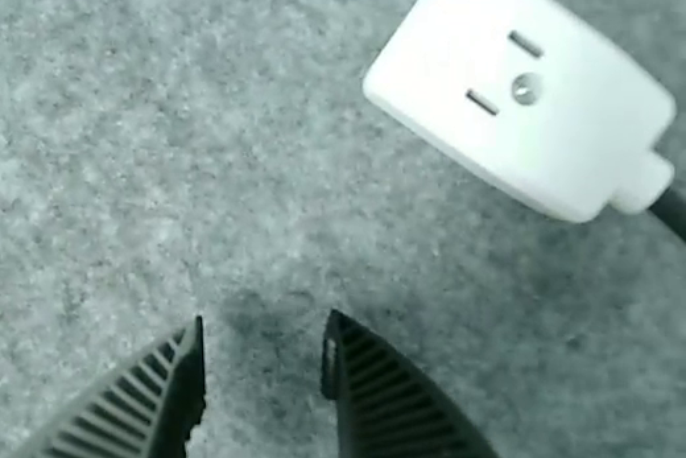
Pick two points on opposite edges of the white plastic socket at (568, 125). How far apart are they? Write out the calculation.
Physical size ~ 5.4 cm
Edge pixels: (410, 13), (661, 191)
Apparent size = sqrt((661 - 410)**2 + (191 - 13)**2) = 308 px
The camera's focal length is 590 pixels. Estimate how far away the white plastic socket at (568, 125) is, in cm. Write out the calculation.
Depth = focal length * physical size / apparent size = 590 * 5.4 / 308 = 10.3 cm
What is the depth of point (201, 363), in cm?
11.4
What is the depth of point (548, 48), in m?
0.099
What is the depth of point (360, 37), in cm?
11.8
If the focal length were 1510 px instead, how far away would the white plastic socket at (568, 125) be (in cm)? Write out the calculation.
Depth = focal length * physical size / apparent size = 1510 * 5.4 / 308 = 26.5 cm
